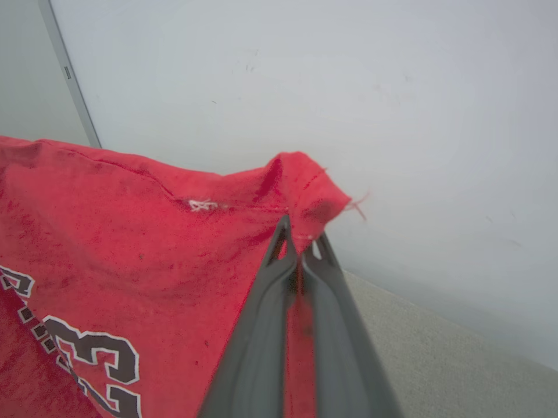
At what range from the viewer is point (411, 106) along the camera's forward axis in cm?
43.7

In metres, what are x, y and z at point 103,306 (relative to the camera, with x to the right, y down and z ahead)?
(-0.122, 0.068, 0.203)

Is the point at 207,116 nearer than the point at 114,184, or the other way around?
the point at 114,184

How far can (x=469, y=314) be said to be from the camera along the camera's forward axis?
56.8 centimetres

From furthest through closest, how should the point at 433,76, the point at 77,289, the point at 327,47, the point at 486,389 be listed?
the point at 327,47
the point at 433,76
the point at 486,389
the point at 77,289

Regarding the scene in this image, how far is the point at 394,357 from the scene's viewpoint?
354mm

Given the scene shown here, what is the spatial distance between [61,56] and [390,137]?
1028 millimetres

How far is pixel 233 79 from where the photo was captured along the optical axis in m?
0.596

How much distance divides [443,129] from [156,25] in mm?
640

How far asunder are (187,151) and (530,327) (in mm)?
883

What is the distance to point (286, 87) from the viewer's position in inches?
21.30

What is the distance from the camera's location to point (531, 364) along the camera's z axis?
358 millimetres

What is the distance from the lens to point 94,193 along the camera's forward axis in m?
0.182

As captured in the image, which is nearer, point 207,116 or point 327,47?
point 327,47

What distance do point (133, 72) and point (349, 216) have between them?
0.672 meters

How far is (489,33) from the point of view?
0.342m

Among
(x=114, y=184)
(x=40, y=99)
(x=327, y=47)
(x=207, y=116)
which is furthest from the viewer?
(x=40, y=99)

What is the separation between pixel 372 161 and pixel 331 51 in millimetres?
201

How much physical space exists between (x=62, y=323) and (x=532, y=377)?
52.9cm

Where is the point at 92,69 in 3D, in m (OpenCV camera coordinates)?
(-0.555, -0.416, 0.857)

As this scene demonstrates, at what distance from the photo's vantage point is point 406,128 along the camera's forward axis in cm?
45.7

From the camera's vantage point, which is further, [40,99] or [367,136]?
[40,99]

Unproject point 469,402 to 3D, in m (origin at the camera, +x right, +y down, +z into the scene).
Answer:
(0.224, 0.228, 0.315)
